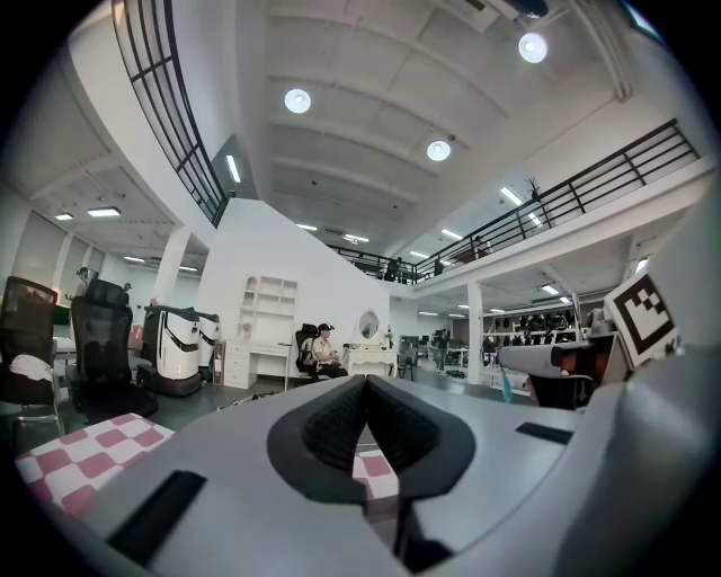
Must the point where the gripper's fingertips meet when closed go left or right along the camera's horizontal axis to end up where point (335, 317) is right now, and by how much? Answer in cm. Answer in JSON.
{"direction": "left", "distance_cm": 56.1}

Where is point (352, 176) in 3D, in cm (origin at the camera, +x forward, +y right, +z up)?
(502.9, -40.9, 382.5)

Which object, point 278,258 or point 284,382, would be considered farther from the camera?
point 278,258

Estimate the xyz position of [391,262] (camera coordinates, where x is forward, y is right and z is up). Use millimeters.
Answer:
(5694, 914, 1011)

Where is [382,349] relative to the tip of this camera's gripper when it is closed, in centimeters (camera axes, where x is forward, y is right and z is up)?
(300.8, 33.1, -104.0)

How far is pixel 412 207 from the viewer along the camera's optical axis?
6.070 metres

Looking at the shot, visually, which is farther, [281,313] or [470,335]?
[470,335]

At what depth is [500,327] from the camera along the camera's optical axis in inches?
128.95

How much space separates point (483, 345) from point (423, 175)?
5.185 m

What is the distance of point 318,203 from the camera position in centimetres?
615.4

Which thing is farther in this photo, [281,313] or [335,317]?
[335,317]

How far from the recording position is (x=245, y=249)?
2833 millimetres

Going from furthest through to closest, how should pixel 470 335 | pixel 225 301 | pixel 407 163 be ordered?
1. pixel 407 163
2. pixel 470 335
3. pixel 225 301

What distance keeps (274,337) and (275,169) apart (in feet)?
17.909

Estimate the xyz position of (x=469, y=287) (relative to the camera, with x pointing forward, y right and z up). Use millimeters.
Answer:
(3536, 2374, 90)

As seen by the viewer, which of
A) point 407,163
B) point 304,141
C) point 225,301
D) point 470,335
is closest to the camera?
point 225,301

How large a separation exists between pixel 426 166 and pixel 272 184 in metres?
5.311

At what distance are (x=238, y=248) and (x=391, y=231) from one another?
20.630ft

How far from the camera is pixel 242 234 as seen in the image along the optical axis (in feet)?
9.443

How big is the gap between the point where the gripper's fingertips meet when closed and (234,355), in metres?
2.888

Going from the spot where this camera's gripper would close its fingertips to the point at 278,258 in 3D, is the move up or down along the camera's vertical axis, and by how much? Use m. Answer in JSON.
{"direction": "up", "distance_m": 0.683}

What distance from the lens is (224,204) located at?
2999 mm

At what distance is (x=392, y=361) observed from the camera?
3066mm

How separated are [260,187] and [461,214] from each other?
6.783 m

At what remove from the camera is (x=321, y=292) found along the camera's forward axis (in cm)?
318.0

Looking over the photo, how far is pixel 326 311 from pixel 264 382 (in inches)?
65.53

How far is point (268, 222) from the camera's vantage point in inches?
121.61
